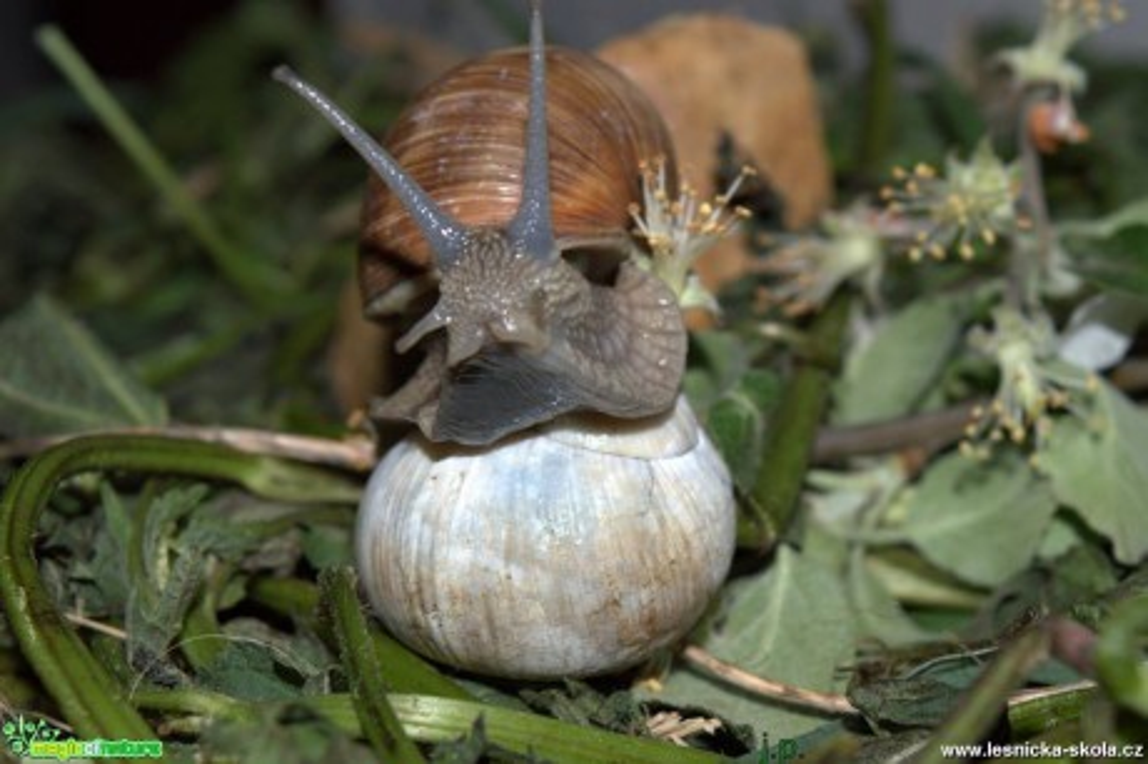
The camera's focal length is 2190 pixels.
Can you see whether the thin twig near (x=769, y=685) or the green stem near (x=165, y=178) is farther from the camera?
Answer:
I think the green stem.
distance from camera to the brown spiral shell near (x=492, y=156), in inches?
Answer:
Roughly 9.1 inches from the viewpoint.
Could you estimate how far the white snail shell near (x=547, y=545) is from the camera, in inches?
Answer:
Around 8.6 inches.
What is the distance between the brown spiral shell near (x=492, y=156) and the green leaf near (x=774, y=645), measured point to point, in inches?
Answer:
About 2.5 inches, straight-line.
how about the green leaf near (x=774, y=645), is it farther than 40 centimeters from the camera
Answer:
no
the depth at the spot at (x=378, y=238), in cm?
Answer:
The spot at (x=378, y=238) sits about 23.8 centimeters away.
